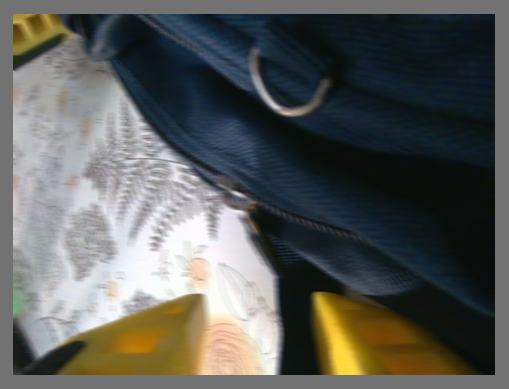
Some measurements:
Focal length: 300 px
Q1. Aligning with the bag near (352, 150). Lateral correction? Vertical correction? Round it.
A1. 1 inch right and 2 inches up, then it's aligned.

